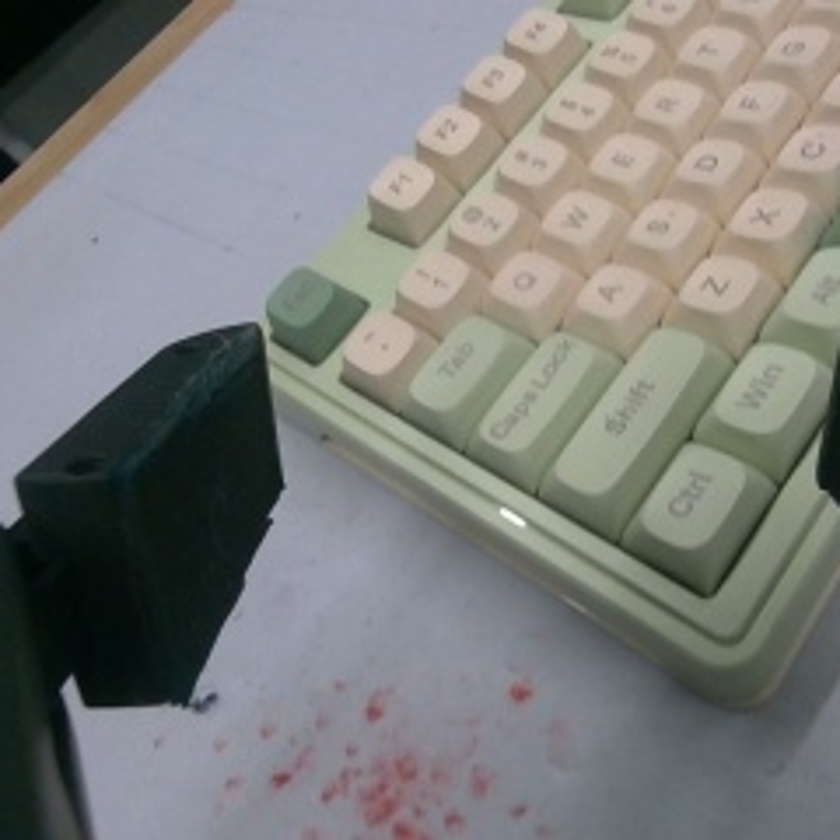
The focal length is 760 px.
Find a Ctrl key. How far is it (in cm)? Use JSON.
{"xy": [708, 498], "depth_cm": 12.5}
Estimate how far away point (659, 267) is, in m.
0.155
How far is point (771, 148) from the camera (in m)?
0.163
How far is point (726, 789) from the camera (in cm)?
12.8
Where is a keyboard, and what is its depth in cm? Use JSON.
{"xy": [708, 180], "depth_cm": 15.9}
